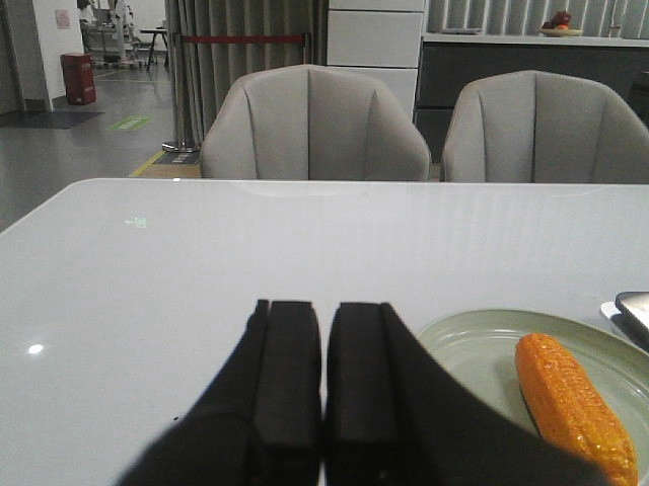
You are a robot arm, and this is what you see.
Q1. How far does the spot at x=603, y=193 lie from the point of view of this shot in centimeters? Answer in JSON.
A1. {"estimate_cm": 83.6}

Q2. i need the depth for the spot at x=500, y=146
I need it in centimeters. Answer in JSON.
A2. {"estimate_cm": 115.2}

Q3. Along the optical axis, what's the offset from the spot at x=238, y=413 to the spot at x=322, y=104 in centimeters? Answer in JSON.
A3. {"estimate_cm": 105.5}

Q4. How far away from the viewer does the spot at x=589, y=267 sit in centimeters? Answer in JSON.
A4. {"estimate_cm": 58.3}

